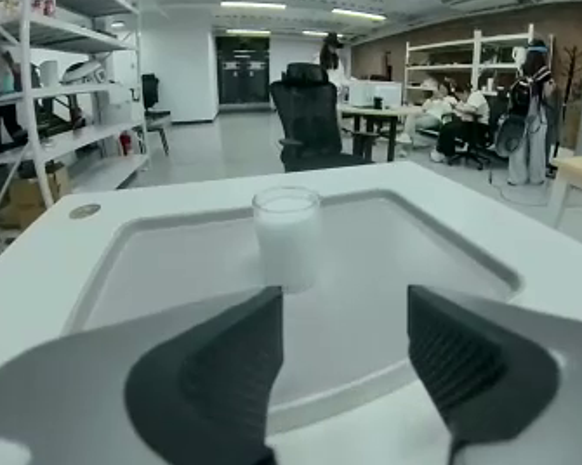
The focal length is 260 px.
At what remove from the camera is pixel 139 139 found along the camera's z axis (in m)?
2.892

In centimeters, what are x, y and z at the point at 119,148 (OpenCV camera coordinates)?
(-194.8, -82.5, 267.9)

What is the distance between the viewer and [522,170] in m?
1.855

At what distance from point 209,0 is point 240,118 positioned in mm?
2386

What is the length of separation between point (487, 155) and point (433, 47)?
2.240 metres

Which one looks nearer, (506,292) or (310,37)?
(506,292)

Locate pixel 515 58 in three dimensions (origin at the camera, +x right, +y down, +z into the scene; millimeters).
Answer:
(2702, -2042, 1961)

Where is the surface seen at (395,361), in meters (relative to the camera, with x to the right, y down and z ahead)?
(0.058, 0.080, 0.147)

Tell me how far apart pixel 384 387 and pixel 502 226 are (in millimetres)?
274

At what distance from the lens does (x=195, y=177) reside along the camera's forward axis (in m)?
2.598

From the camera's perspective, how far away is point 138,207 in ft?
1.264

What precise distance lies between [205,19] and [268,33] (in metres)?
1.409

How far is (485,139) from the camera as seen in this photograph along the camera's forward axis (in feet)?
7.800

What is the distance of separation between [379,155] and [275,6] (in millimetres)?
3105

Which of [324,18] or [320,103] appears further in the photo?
[324,18]

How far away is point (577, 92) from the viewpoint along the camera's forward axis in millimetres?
1550

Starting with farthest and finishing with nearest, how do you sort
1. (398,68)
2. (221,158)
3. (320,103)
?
(398,68)
(221,158)
(320,103)

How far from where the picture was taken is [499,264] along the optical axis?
189 mm

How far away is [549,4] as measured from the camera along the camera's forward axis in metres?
1.411

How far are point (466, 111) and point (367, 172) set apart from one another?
2791 millimetres

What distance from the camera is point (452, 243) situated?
9.36 inches

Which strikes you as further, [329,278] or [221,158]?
[221,158]

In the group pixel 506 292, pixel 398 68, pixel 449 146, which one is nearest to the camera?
pixel 506 292
